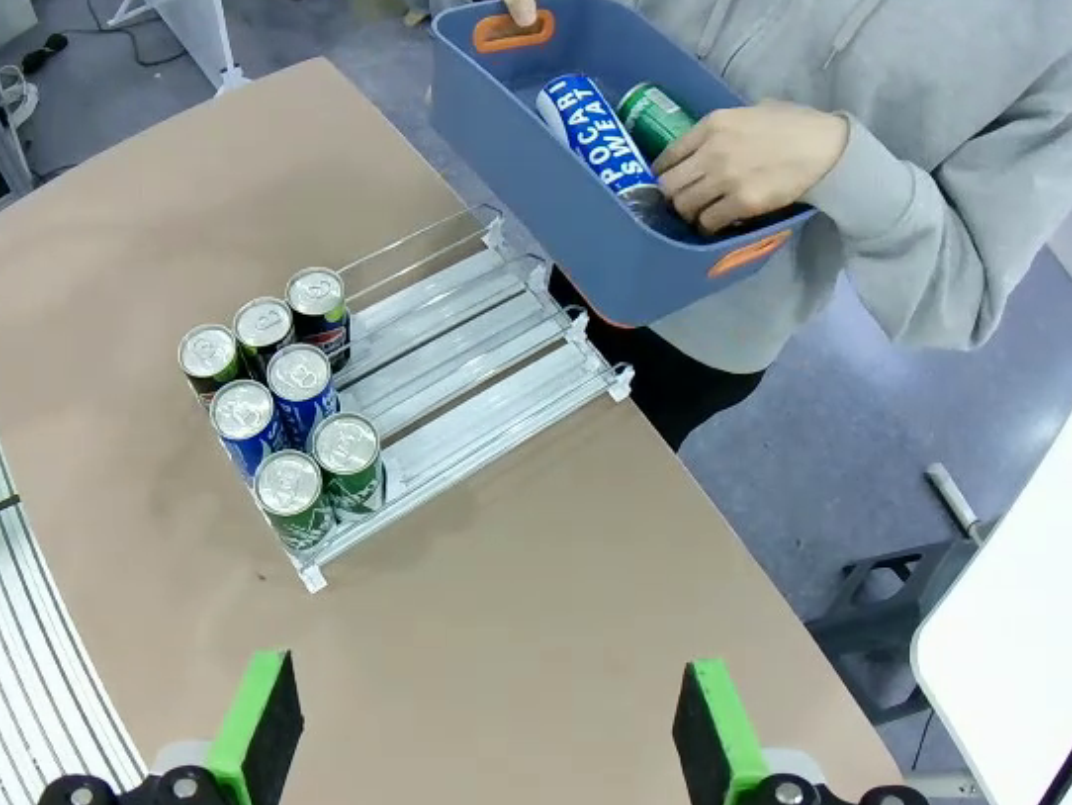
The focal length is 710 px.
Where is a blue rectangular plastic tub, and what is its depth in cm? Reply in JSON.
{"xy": [637, 273], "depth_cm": 45.1}
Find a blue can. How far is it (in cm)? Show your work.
Pixel: (299, 376)
Edges: (277, 405), (331, 385)
Apparent size = √((331 - 277)² + (405 - 385)²) = 58 px
Real size ≈ 4.5 cm
Distance from the camera = focal length × real size / apparent size = 710 × 4.5 / 58 = 55.1 cm
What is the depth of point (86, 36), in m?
2.103
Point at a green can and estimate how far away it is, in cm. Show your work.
Pixel: (347, 442)
Edges: (324, 474), (380, 454)
Apparent size = √((380 - 324)² + (474 - 454)²) = 59 px
Real size ≈ 4.5 cm
Distance from the camera = focal length × real size / apparent size = 710 × 4.5 / 59 = 54.2 cm
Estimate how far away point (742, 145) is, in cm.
43.6
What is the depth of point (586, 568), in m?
0.661
